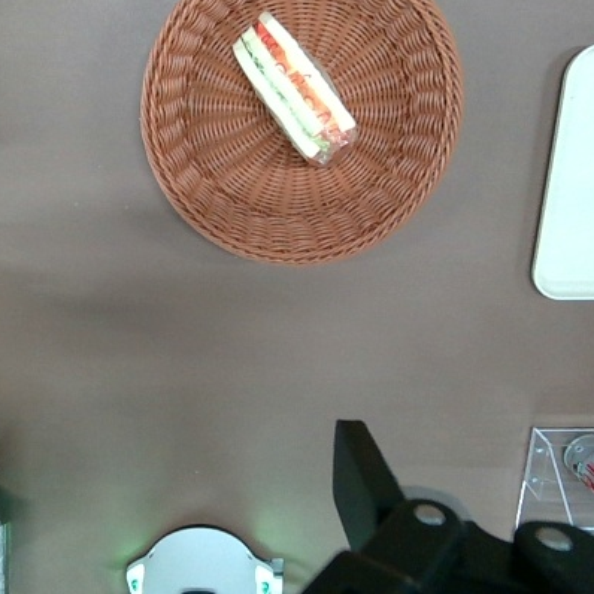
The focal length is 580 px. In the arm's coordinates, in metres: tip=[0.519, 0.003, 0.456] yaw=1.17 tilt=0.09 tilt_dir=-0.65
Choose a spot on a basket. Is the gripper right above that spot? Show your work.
Basket: at (229, 172)
Going straight down, the gripper lands at: (206, 186)
Gap right in the image: about 0.023 m
Gap up in the image: about 0.013 m
Image right, in the arm's axes = (cos(yaw), sin(yaw)) = (cos(1.17), sin(1.17)) = (0.390, 0.921)
Image up, in the arm's axes = (-sin(yaw), cos(yaw)) = (-0.921, 0.390)
Move = gap right * image right + gap up * image up = 0.023 * (0.390, 0.921) + 0.013 * (-0.921, 0.390) = (-0.003, 0.026) m
Goal = tip + move = (0.519, 0.003) + (-0.003, 0.026) = (0.516, 0.029) m
Distance to move = sqrt((-0.003)^2 + 0.026^2) = 0.026 m
Lined up (within 0.02 m)? 0.026 >= 0.02, so no
